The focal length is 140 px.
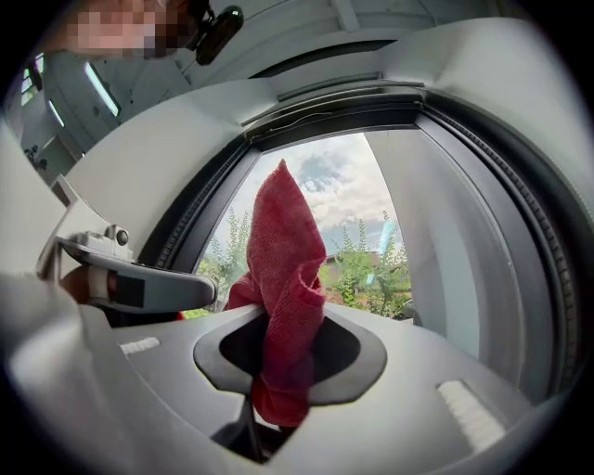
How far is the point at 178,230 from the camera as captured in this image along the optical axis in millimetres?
275

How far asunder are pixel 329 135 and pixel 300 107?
0.527 feet

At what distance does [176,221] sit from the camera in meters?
0.282

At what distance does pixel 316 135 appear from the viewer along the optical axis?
0.480 metres

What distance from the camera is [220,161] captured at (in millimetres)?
400

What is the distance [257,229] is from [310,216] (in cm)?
3.6

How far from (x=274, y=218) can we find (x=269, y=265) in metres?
0.029

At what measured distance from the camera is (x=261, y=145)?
52.9cm

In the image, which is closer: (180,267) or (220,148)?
(180,267)

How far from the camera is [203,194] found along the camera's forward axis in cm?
33.7

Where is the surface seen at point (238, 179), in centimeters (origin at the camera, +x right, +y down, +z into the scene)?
(-20.6, -19.7, 45.3)

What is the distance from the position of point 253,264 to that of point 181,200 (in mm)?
366

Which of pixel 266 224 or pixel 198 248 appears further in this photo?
pixel 198 248

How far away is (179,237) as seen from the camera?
274mm

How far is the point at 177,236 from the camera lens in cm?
27.2

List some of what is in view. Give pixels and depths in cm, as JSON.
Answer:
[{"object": "cloth", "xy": [283, 251], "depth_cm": 8.1}]

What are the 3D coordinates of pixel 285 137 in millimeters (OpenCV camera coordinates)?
(-44, -389, 490)

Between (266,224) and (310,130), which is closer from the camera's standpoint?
(266,224)
